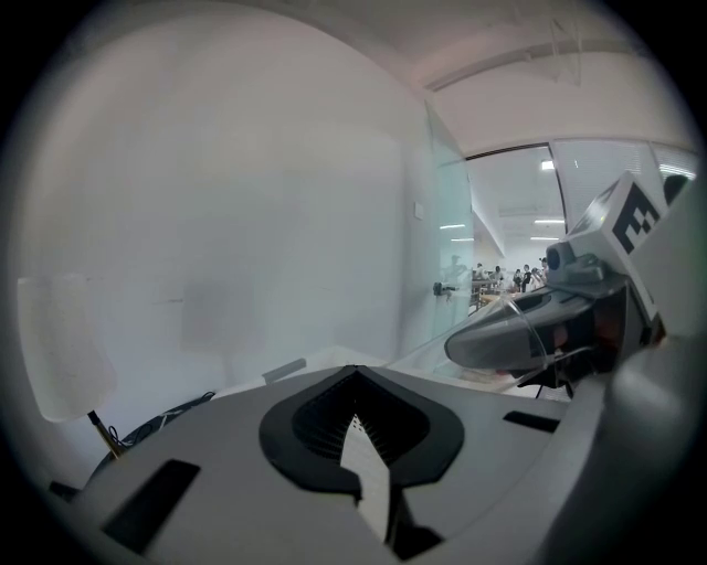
Input: Could you figure out which of pixel (407, 180) and pixel (275, 141) is farther away? Reply in plain English.
Output: Pixel (407, 180).
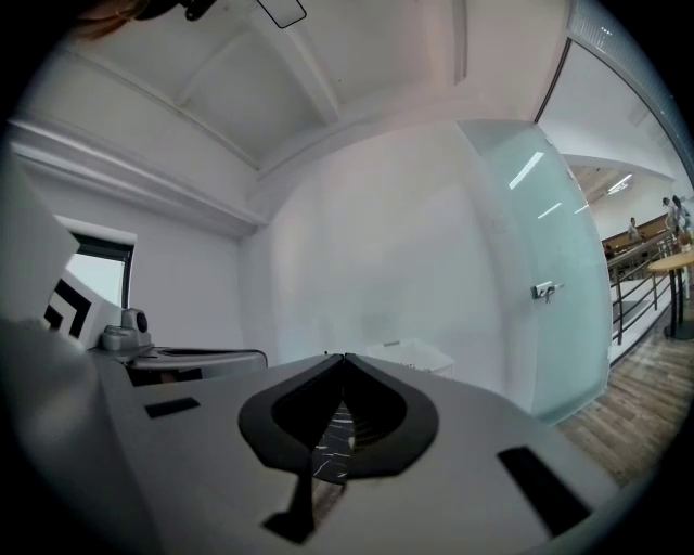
Input: Could you figure out which of pixel (294, 181) and pixel (438, 302) is farther away? Reply in plain English.
Output: Pixel (294, 181).
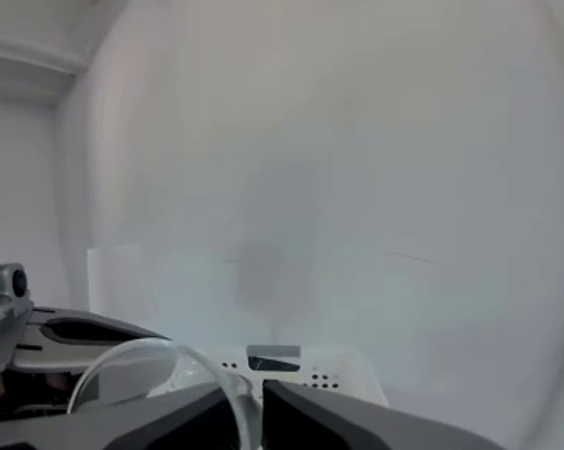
Input: Could you figure out which of pixel (294, 50) and pixel (438, 271) is farther away? Reply in plain English.
Output: Pixel (294, 50).
